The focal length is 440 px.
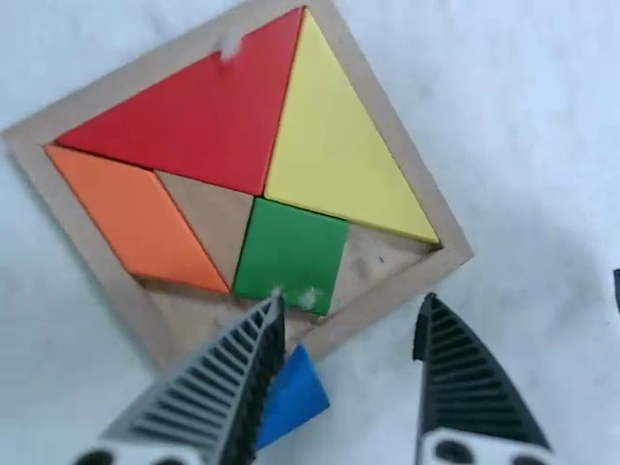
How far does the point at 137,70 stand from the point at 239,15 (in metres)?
0.042

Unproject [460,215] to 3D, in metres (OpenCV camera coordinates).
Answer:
(0.060, -0.007, 0.175)

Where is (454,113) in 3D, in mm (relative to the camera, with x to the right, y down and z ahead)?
(57, -47, 174)

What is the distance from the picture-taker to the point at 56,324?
0.152 meters

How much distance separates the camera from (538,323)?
0.181 metres

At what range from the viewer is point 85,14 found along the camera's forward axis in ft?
0.494

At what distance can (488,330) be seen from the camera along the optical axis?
17.8 cm

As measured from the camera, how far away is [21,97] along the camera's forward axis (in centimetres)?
14.8

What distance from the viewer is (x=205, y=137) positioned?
0.152 m

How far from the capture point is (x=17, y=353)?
0.150m

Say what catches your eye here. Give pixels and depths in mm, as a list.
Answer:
- square wooden tray (111, 264): 148 mm
- orange parallelogram (137, 218): 148 mm
- yellow triangle (334, 156): 159 mm
- green square (292, 252): 157 mm
- red triangle (204, 116): 152 mm

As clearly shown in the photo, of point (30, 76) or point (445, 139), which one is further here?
point (445, 139)

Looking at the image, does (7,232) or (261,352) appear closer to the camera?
(261,352)

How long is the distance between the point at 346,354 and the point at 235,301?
0.047 meters

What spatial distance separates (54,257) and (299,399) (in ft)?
0.318

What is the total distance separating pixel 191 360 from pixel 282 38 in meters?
0.115

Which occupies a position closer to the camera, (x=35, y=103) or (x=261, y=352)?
(x=261, y=352)

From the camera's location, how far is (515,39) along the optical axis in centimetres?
17.7
